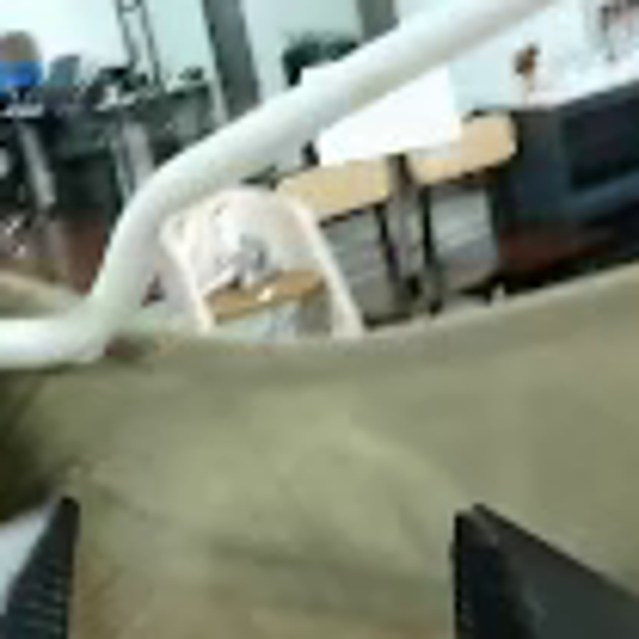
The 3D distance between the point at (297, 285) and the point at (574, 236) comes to 1.20 meters.
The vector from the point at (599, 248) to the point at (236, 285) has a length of 1.41 meters.
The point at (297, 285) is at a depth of 3.94 meters.
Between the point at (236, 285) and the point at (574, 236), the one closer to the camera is the point at (236, 285).
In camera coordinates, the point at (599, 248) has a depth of 4.73 meters.
